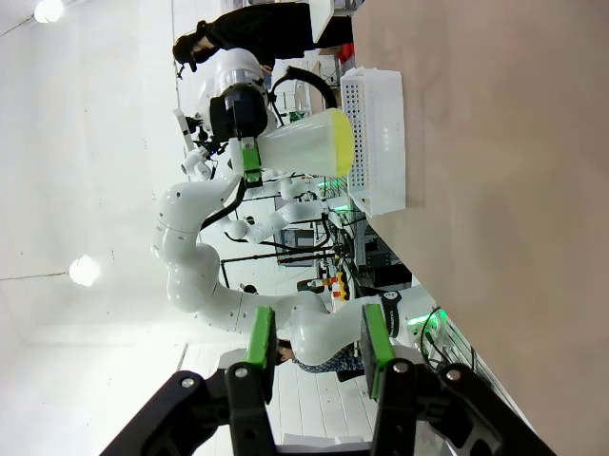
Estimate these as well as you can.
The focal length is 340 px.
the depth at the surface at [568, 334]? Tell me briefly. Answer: About 242 mm.
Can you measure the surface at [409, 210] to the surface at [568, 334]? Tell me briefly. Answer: It comes to 432 mm.
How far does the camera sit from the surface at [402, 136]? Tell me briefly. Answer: I'd say 618 mm.
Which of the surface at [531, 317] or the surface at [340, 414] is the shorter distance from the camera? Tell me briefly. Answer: The surface at [531, 317] is nearer the lens.
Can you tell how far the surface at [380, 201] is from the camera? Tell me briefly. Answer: About 669 mm.
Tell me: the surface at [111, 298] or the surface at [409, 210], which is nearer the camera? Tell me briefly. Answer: Going with the surface at [409, 210].
